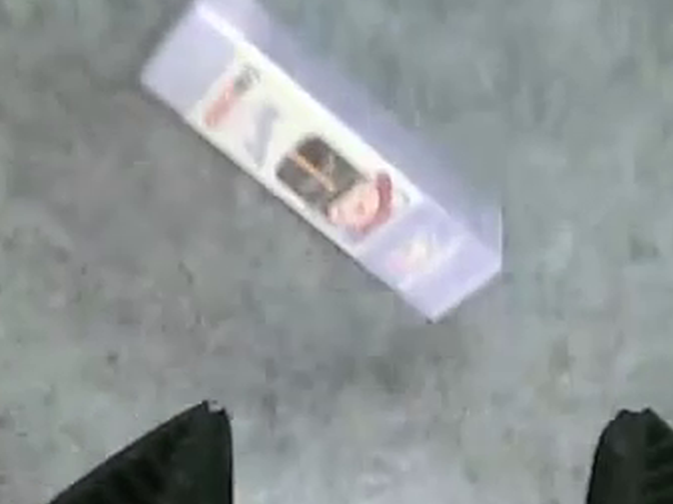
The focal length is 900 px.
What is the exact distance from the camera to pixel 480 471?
18.6 cm

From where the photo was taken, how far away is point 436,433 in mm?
181

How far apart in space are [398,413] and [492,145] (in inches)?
2.43

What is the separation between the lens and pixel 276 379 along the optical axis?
17.8 cm

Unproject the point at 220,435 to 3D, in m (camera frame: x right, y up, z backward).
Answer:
(-0.017, -0.026, -0.127)

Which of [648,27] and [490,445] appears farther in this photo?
[490,445]

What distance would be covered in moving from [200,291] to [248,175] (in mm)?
28

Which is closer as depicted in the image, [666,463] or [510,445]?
[666,463]

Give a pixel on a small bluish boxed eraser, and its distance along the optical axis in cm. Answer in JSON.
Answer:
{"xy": [328, 175], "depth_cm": 15.0}

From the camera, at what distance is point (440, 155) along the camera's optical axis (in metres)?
0.145

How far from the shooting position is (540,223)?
0.493ft

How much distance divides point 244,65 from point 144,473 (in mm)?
63

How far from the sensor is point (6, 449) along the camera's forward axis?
201 mm

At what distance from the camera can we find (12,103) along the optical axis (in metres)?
0.149

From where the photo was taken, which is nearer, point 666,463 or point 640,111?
point 666,463

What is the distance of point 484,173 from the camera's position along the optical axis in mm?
146

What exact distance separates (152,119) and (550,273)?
7.1cm

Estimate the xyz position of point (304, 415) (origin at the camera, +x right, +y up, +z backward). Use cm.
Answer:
(-0.6, -3.3, -18.3)
